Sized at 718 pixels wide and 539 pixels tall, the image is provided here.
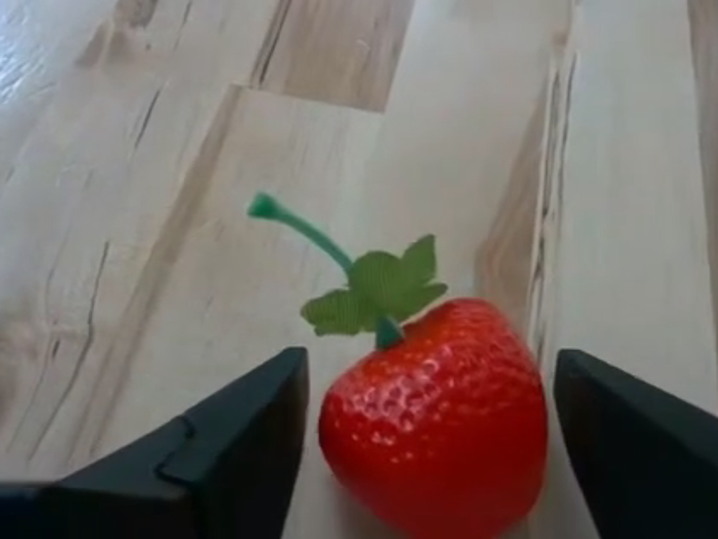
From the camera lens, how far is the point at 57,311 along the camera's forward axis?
4.60 inches

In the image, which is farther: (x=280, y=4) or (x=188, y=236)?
(x=280, y=4)

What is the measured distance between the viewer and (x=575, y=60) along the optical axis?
0.510 ft

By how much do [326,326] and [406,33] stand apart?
0.309 ft

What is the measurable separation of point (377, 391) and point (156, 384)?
0.048 meters

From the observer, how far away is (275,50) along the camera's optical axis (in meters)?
0.154

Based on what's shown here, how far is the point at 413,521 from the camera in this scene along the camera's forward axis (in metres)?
0.087

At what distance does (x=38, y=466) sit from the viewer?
0.336ft

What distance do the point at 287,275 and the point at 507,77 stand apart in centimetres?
8.4

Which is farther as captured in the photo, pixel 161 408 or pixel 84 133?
pixel 84 133

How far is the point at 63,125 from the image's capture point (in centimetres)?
14.1

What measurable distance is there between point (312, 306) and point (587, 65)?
0.108 meters

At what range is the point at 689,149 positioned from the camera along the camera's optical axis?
138mm

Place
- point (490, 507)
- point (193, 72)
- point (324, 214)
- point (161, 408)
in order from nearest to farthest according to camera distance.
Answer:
point (490, 507), point (161, 408), point (324, 214), point (193, 72)

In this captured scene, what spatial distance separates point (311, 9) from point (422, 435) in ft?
0.431

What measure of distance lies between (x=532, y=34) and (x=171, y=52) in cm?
10.2

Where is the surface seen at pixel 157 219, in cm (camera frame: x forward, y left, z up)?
(12.7, 4.5, 1.1)

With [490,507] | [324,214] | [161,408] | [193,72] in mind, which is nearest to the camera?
[490,507]

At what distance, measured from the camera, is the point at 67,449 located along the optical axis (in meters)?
0.104

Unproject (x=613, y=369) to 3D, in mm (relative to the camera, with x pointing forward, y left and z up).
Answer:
(92, -44, -17)

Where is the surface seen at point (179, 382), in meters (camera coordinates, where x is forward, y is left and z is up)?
(0.109, 0.035, -0.022)

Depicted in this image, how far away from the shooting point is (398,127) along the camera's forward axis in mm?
140
